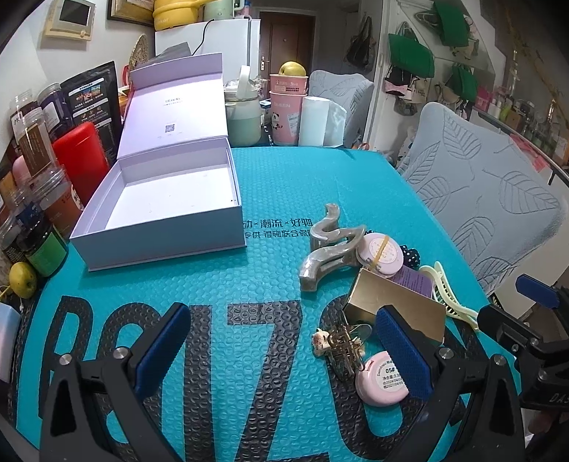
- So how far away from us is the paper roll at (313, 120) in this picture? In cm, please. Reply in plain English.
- From the lens, the paper roll at (313, 120) is about 45.8 cm away.
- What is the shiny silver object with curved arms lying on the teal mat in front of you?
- It looks like a silver hair claw clip.
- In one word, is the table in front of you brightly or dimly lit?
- Brightly
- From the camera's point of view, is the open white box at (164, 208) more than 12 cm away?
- Yes
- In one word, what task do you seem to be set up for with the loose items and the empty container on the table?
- Packing
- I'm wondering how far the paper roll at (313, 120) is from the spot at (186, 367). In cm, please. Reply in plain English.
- Straight-line distance, the spot at (186, 367) to the paper roll at (313, 120): 49.7 cm.
